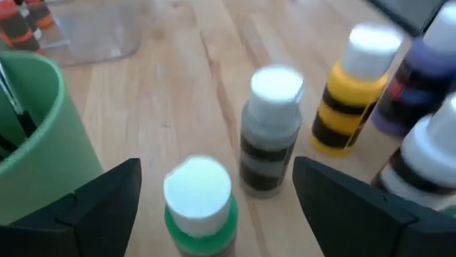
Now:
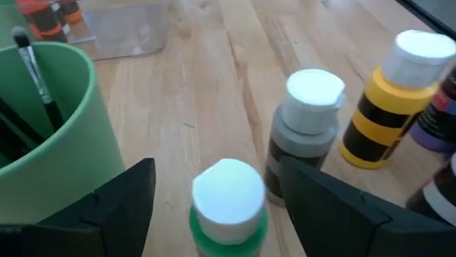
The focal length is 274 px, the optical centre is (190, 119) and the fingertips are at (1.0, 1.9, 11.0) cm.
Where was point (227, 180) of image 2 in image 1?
[195, 177]
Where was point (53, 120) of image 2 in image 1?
[26, 128]
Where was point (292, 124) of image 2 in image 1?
[258, 119]
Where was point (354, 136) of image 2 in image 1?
[321, 126]
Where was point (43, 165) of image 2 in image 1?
[16, 175]
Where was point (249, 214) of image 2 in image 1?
[218, 207]
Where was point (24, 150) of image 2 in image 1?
out of view
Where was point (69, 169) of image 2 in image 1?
[43, 176]
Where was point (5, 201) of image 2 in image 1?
out of view
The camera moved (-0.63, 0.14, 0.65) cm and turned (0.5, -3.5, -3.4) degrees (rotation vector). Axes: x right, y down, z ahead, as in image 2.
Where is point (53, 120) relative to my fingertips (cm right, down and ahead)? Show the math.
Match in image 1: (26, 128)
Lens distortion: small
Corrected for the turn = (26, 128) rotated by (-0.5, 3.5, 3.4) degrees = (48, 121)
Shift in x = 48 - 53 = -5 px, too small to triangulate
Depth: about 15.3 cm
Right of the camera = (x - centre x) * depth / focal length = (53 - 190) * 15.3 / 274 = -7.6 cm
Down from the camera = (y - centre y) * depth / focal length = (120 - 119) * 15.3 / 274 = 0.1 cm
Offset = (right, down, depth) - fingertips = (-7.6, 0.1, 15.3) - (1.0, 1.9, 11.0) = (-8.6, -1.8, 4.3) cm
Between the fingers? no
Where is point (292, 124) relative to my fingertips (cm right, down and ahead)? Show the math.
Match in image 1: (258, 119)
Lens distortion: small
Corrected for the turn = (258, 119) rotated by (-0.5, 3.5, 3.4) degrees = (276, 126)
Shift in x = 276 - 292 = -16 px
Pixels from centre = 276 - 190 = 86 px
Depth = (focal length * move right - pixels from centre * move ahead) / shift = (274 * (-0.63) - 86 * 0.65) / (-16) = (-172.62 - 55.9) / (-16) = -228.52 / (-16) = 14.3 cm
Right of the camera = (x - centre x) * depth / focal length = (292 - 190) * 14.3 / 274 = 5.3 cm
Down from the camera = (y - centre y) * depth / focal length = (124 - 119) * 14.3 / 274 = 0.3 cm
Offset = (right, down, depth) - fingertips = (5.3, 0.3, 14.3) - (1.0, 1.9, 11.0) = (4.3, -1.6, 3.3) cm
Between the fingers? no
